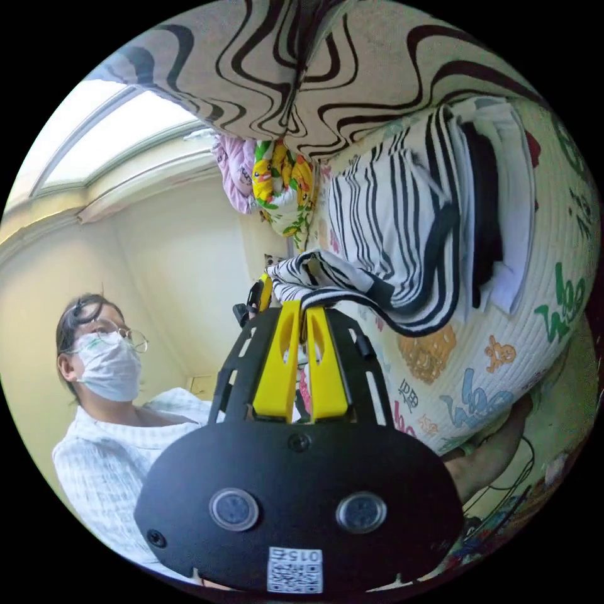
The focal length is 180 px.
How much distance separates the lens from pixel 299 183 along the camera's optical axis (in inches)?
33.38

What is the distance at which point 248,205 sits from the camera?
3.351 feet

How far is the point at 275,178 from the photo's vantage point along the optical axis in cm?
84.1

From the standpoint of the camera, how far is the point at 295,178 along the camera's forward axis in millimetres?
840

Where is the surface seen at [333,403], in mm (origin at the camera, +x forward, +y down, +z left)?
(62, 36, -11)

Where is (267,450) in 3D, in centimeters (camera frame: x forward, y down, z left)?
(4.3, 4.2, 1.1)

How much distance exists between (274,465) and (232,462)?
12mm

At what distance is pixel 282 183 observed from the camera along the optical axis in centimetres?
86.0

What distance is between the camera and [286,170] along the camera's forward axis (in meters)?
0.839

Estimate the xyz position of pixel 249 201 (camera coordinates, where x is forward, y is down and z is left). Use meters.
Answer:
(1.006, -0.693, 0.358)

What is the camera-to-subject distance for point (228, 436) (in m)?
0.045

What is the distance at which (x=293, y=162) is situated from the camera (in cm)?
81.6

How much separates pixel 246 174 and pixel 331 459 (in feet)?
3.896

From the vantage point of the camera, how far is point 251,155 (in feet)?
2.527
